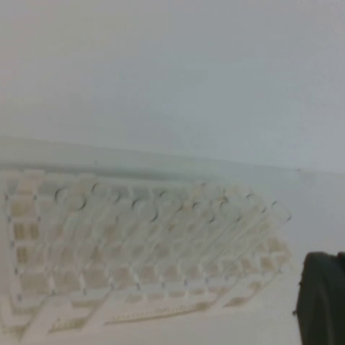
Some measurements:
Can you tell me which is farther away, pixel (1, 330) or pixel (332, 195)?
Pixel (332, 195) is farther.

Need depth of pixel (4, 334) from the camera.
The depth is 11.1 inches.

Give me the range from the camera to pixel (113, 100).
It's 15.5 inches away.

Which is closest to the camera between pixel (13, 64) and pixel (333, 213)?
Pixel (13, 64) is the nearer one.

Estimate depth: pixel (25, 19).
It's 12.5 inches away.

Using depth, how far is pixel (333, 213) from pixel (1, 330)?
Approximately 15.4 inches.

